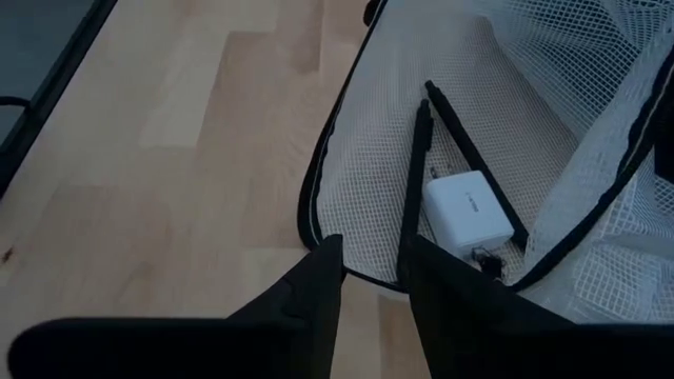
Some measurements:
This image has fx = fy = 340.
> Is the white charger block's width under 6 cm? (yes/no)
yes
